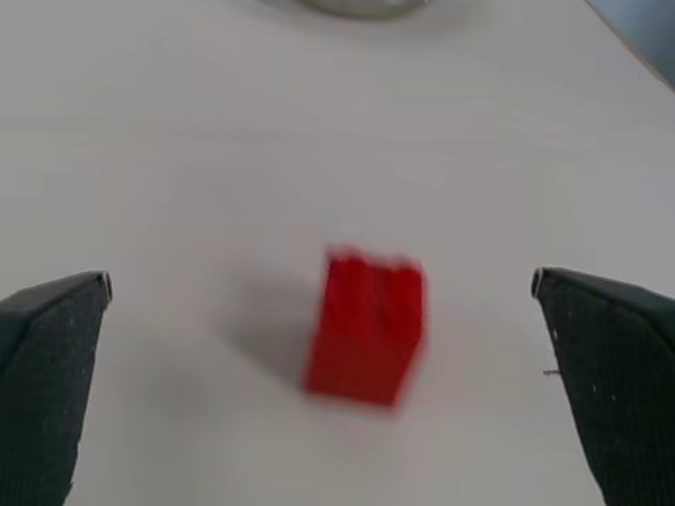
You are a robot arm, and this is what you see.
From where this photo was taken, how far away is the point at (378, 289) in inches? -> Its depth is about 7.6 inches.
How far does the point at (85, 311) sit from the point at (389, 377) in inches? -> Estimated: 4.7 inches.
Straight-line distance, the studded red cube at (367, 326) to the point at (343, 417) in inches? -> Roughly 1.3 inches in a straight line.
